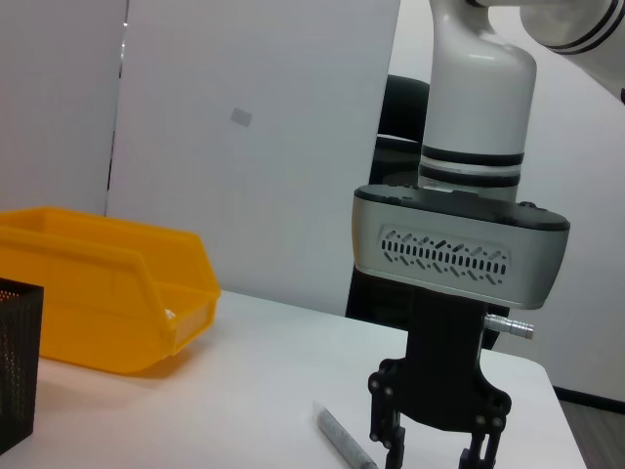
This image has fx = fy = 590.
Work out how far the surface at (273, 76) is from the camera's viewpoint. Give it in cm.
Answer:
That's 87 centimeters.
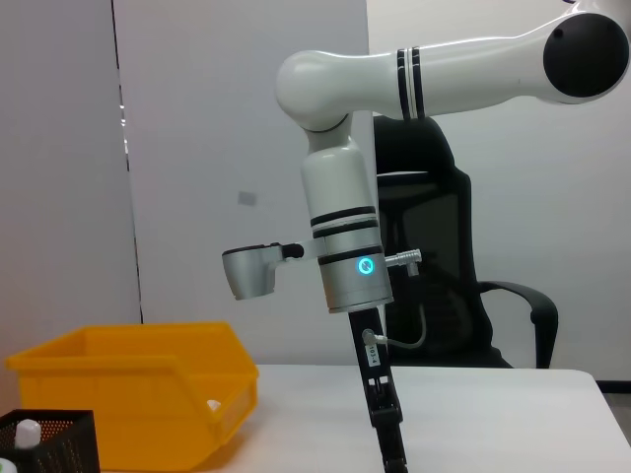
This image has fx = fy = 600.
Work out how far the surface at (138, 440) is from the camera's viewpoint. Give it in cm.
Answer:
That's 58 centimeters.
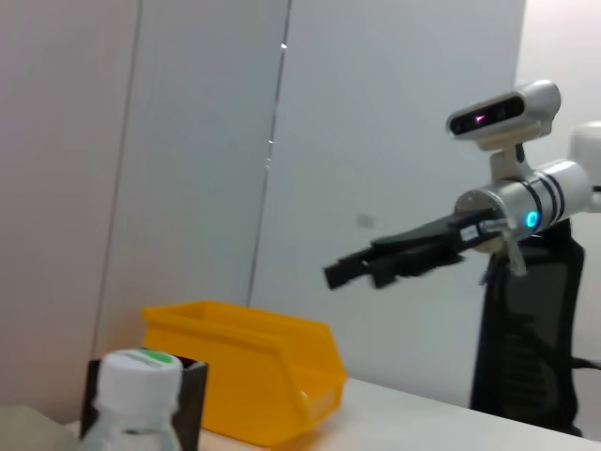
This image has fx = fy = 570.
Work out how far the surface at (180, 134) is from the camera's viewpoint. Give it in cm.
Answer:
That's 77 centimeters.
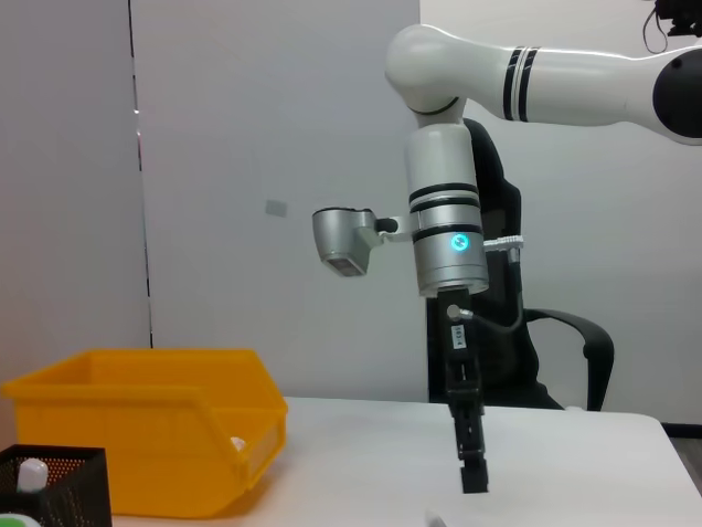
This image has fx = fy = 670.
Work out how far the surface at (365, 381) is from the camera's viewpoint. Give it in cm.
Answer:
That's 93 centimeters.
